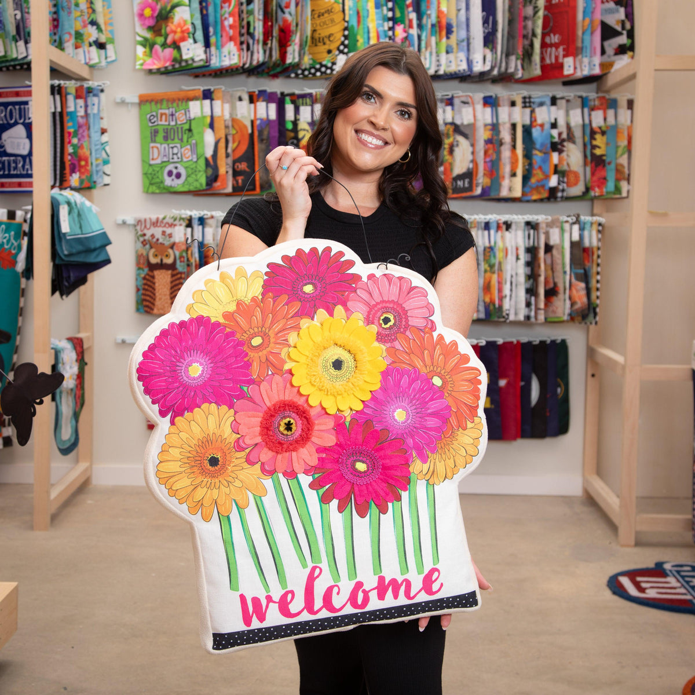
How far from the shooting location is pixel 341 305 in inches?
48.2

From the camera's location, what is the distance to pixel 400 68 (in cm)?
140

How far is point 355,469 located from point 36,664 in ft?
5.20

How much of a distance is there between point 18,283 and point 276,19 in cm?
163

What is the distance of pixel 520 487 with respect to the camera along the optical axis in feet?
13.1

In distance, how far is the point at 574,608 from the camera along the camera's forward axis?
265cm

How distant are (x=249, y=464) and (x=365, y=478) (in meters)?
0.18

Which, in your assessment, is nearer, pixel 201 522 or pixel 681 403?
pixel 201 522

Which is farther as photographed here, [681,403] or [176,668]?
[681,403]

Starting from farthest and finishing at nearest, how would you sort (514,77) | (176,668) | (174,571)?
(514,77), (174,571), (176,668)

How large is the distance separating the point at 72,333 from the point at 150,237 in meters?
0.72

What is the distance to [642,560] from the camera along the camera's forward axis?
3076 mm

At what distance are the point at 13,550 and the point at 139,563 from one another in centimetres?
52

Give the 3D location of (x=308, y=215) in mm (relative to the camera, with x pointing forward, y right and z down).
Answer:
(1407, -69, -239)

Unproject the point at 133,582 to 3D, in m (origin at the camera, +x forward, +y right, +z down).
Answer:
(2.80, -0.77, 0.84)

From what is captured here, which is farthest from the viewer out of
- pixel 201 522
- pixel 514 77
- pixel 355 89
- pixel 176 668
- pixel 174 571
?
pixel 514 77

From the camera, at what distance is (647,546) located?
325cm

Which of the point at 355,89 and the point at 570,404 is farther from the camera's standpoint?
the point at 570,404

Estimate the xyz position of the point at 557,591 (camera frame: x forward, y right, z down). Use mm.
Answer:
(2789, 751, 871)

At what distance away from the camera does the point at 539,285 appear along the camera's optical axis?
3.52 meters

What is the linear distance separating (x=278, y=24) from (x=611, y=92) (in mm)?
1609

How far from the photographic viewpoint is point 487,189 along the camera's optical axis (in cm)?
356

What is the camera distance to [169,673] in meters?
2.24
